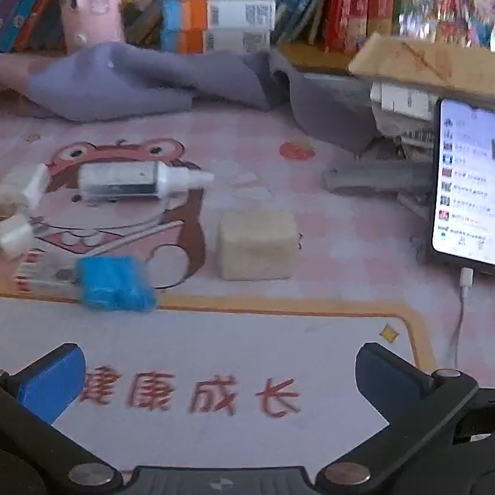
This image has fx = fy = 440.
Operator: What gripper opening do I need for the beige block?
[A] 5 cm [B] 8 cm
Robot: A
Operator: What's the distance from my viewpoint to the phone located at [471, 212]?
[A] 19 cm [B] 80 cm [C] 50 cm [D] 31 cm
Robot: D
